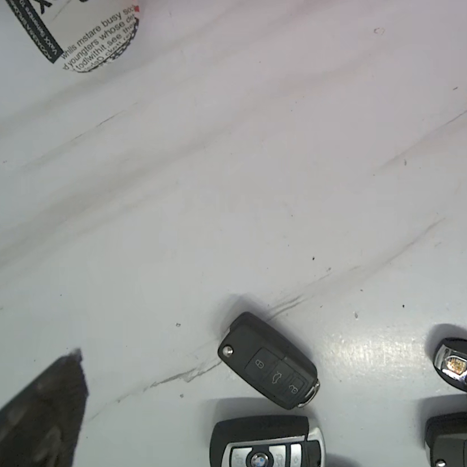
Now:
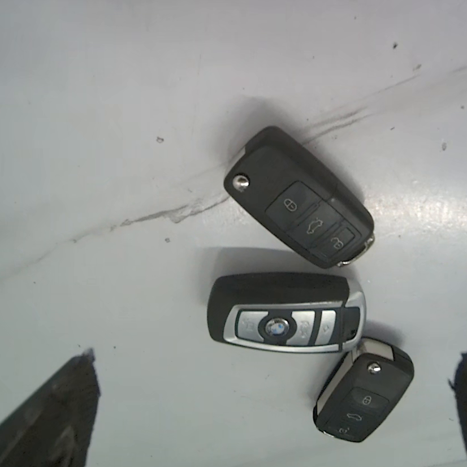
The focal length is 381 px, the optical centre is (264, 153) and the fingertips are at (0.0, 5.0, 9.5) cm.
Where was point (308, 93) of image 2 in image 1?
[267, 289]
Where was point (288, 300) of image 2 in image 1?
[265, 437]
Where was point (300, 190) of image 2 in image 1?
[264, 353]
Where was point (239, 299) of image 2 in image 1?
[231, 439]
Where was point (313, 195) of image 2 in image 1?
[273, 356]
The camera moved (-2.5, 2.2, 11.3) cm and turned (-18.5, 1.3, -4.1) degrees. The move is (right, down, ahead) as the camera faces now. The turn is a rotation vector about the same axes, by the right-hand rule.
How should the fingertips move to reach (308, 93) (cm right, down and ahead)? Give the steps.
Same point in image 1: (267, 289)
Lens distortion: small, but non-square pixels can throw off triangulation
Estimated depth ≈ 15.0 cm
Right of the camera ≈ 1.8 cm
Down from the camera ≈ -2.2 cm
Offset = (right, down, depth) - fingertips = (1.8, -2.2, 15.0) - (0.0, 5.0, 9.5) = (1.8, -7.2, 5.5) cm
Between the fingers? no
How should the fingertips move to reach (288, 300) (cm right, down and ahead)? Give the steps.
Same point in image 1: (265, 437)
Lens distortion: small
Without the rotation = (265, 437) rotated by (18.5, -1.3, 4.1) degrees = (244, 278)
Parallax in x = 244 - 288 = -44 px
Pixels from centre = 244 - 264 = -20 px
Depth = (focal length · move right - pixels from centre · move ahead) / parallax = (381 · (-2.5) - (-20) · 11.3) / (-44) = (-952.5 - (-226)) / (-44) = -726.5 / (-44) = 16.5 cm
Right of the camera ≈ 1.1 cm
Down from the camera ≈ 6.0 cm
Offset = (right, down, depth) - fingertips = (1.1, 6.0, 16.5) - (0.0, 5.0, 9.5) = (1.1, 1.0, 7.0) cm
Between the fingers? no
